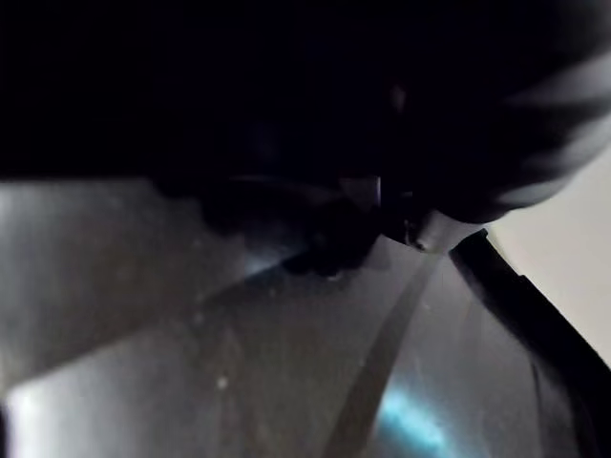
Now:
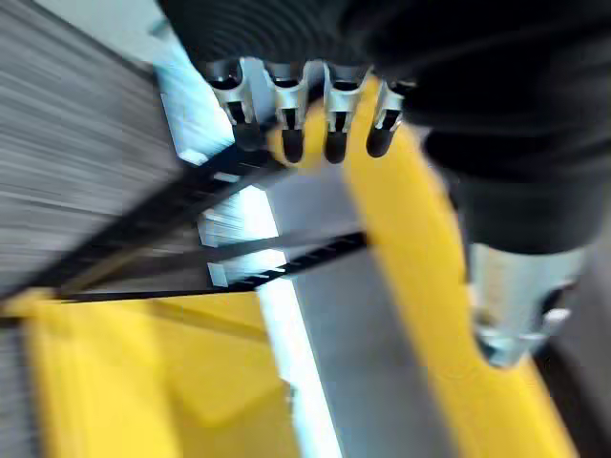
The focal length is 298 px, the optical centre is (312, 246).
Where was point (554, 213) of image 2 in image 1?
on the gripper
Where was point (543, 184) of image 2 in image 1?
on the gripper
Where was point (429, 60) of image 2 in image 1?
on the gripper
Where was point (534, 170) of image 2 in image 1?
on the gripper
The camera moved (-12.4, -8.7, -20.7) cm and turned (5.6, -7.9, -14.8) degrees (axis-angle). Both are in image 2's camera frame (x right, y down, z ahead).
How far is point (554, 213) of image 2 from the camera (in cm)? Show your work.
In image 1: it moves with the camera, so can't triangulate
Estimated depth ≈ 4.7 cm
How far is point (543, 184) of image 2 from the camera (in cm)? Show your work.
In image 1: it moves with the camera, so can't triangulate
Estimated depth ≈ 4.5 cm
